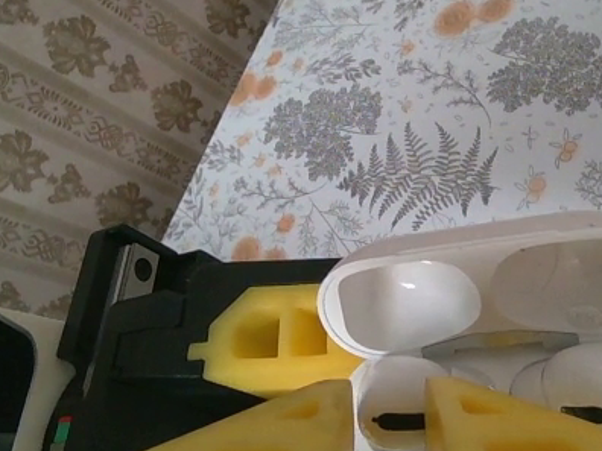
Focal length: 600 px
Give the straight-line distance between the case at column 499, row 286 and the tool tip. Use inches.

1.0 in from the fingertips.

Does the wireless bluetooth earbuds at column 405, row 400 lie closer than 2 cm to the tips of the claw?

Yes

